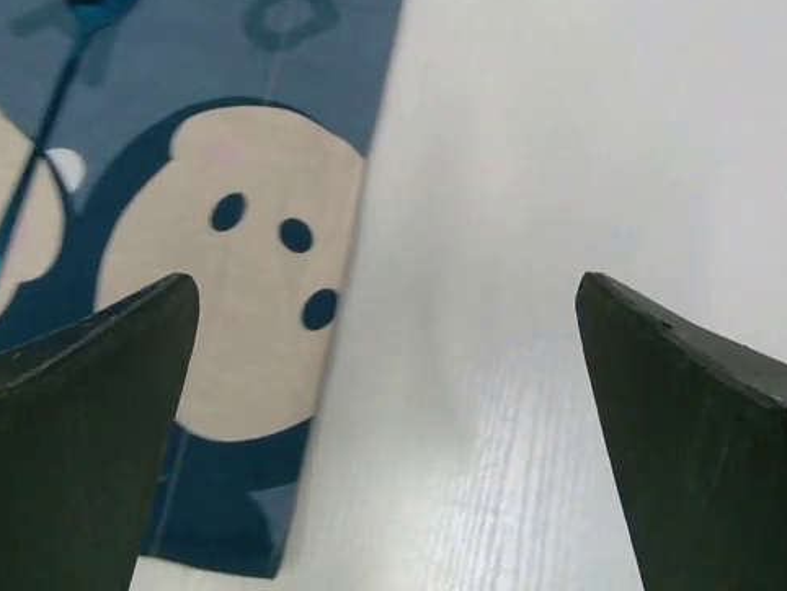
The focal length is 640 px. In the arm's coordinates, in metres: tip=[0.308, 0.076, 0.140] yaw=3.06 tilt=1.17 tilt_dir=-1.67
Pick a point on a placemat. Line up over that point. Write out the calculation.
Placemat: at (211, 142)
Spot straight below the gripper: (377, 339)
Offset right in the image ≈ -0.074 m
Offset up in the image ≈ 0.084 m
Image right, in the arm's axes = (cos(yaw), sin(yaw)) = (cos(3.06), sin(3.06)) = (-0.997, 0.082)
Image up, in the arm's axes = (-sin(yaw), cos(yaw)) = (-0.082, -0.997)
Move = offset right × image right + offset up × image up = -0.074 × (-0.997, 0.082) + 0.084 × (-0.082, -0.997) = (0.067, -0.090) m
New position = tip + move = (0.308, 0.076) + (0.067, -0.090) = (0.375, -0.014) m
Length of the move = √(0.067² + (-0.090)²) = 0.112 m
Lined up to begin with (within 0.02 m)? 0.112 ≥ 0.02, so no
